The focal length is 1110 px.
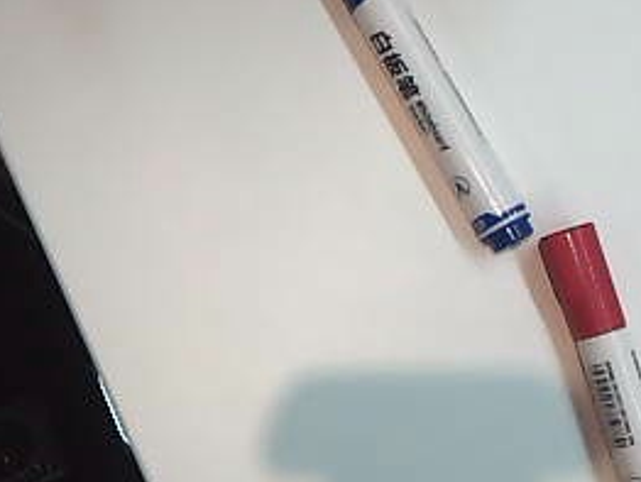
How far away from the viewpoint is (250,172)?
0.324 meters

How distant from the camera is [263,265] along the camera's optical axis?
32.1cm

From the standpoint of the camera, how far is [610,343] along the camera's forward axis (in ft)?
1.006

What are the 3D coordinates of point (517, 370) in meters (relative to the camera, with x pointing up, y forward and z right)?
(-0.037, 0.319, 0.057)

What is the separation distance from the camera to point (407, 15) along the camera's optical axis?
318mm

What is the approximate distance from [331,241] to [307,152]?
0.027 meters

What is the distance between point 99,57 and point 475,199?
117 mm

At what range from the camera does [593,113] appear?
328mm

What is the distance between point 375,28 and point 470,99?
0.036 m

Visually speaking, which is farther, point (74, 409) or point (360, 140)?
point (74, 409)

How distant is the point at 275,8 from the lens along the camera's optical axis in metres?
0.330

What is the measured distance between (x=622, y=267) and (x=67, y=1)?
0.180 m

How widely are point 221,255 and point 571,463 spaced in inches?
4.61

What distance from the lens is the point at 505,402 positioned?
318mm

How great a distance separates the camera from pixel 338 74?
328 mm

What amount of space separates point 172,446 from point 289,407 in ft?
0.114

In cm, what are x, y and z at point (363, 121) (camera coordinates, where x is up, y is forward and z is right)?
(3.5, 32.7, 1.3)

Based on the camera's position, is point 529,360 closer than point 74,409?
Yes

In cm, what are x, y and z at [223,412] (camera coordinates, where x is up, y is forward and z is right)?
(-4.9, 31.6, -2.7)

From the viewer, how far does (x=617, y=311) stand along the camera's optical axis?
30.8cm
